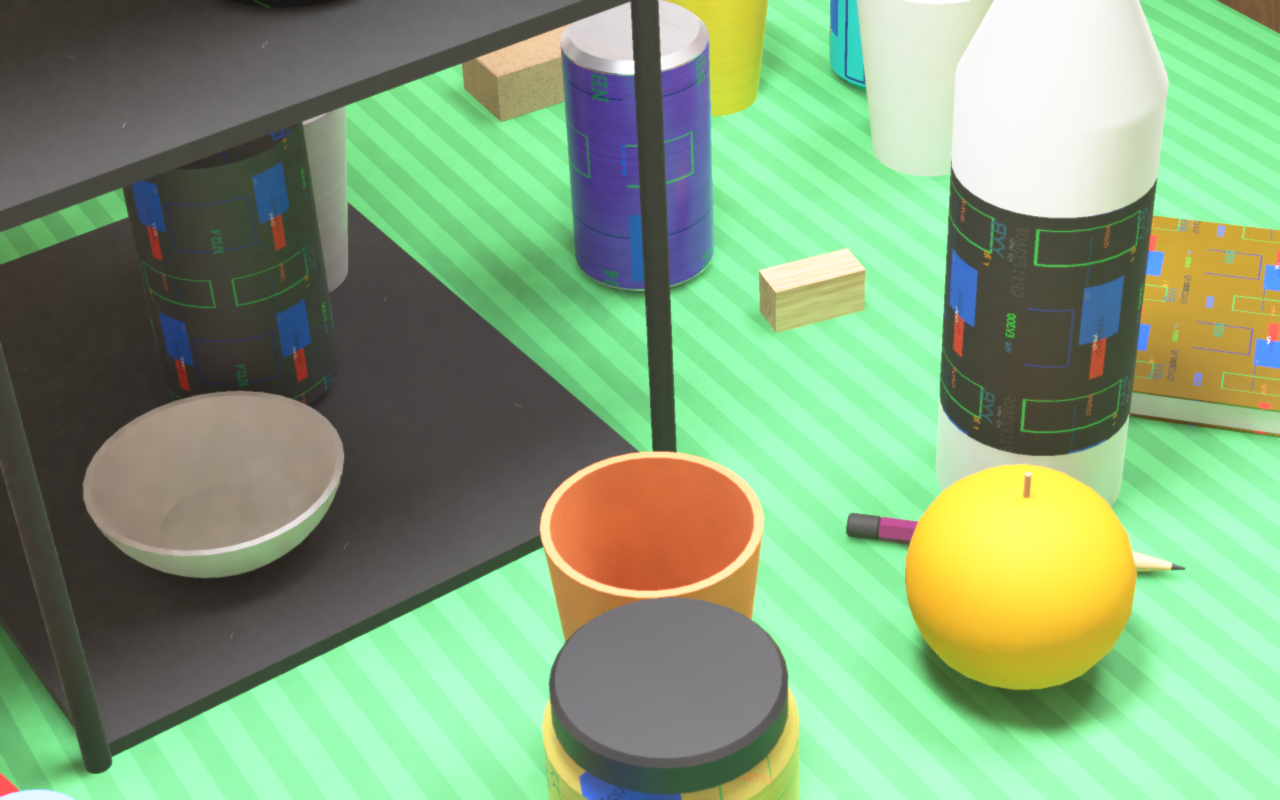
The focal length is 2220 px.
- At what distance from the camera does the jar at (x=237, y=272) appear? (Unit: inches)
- 35.4 inches.
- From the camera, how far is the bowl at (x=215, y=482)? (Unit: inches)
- 36.1 inches.
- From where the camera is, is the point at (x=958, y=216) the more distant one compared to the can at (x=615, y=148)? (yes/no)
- No.
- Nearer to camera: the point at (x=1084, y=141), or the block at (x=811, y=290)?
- The point at (x=1084, y=141).
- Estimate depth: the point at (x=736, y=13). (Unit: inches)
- 44.0 inches.
